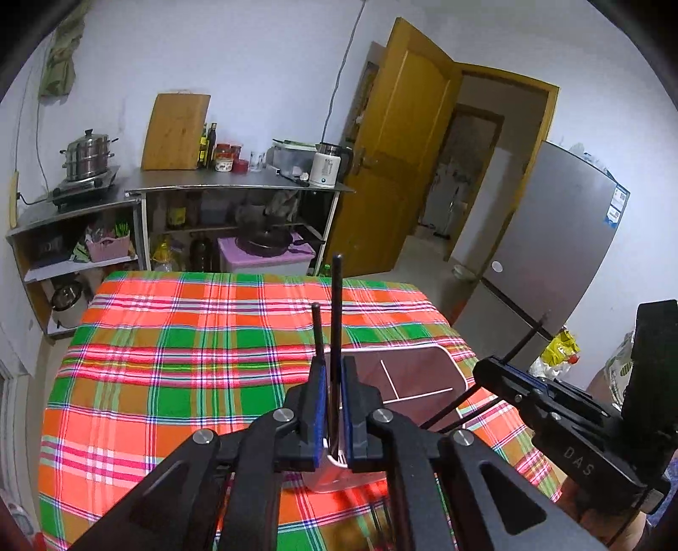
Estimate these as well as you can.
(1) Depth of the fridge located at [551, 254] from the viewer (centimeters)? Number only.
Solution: 83.8
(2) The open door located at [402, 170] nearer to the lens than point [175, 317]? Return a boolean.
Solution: false
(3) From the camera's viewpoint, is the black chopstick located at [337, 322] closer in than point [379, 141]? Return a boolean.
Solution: true
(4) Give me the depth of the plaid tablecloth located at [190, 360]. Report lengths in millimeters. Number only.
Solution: 307
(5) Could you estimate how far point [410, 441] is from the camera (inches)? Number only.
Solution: 2.6
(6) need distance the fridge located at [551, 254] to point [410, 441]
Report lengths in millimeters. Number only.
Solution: 1218
